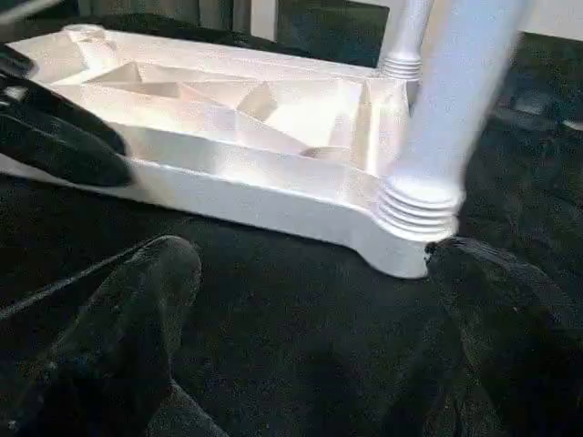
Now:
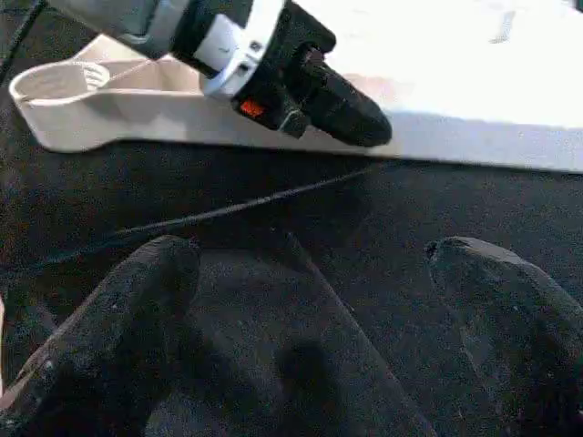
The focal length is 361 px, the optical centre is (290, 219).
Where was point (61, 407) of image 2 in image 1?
on the gripper
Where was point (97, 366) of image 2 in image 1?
on the gripper
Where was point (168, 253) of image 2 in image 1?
on the gripper
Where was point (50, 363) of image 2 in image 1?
on the gripper
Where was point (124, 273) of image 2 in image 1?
on the gripper
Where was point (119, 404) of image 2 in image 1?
on the gripper
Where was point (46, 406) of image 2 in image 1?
on the gripper
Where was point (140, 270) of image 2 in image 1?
on the gripper
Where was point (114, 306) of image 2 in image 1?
on the gripper
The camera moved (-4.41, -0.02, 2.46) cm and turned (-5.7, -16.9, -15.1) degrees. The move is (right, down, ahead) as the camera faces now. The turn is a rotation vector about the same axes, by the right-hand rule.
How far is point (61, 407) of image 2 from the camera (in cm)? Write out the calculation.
Same point in image 1: it moves with the camera, so can't triangulate
Depth ≈ 5.0 cm
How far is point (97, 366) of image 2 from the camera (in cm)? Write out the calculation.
Same point in image 1: it moves with the camera, so can't triangulate
Depth ≈ 5.6 cm
